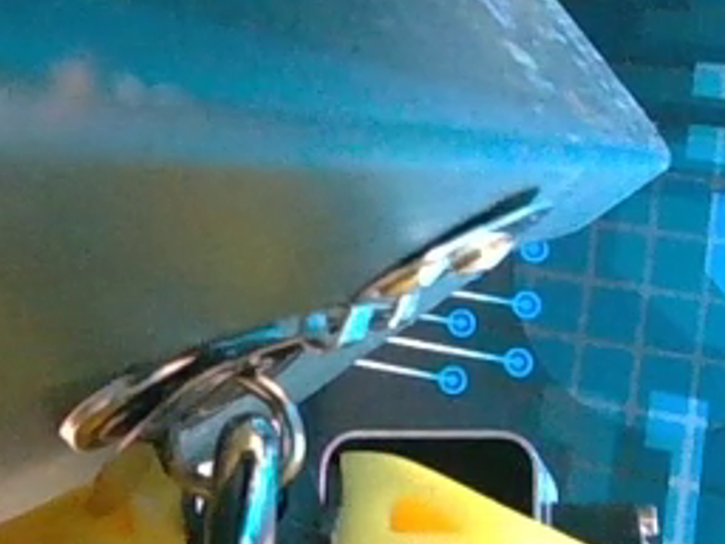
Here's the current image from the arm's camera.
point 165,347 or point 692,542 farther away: Point 692,542
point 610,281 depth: 732 millimetres
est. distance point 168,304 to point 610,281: 688 millimetres
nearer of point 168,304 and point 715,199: Point 168,304
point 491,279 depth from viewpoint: 743 millimetres
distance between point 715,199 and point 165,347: 699 millimetres
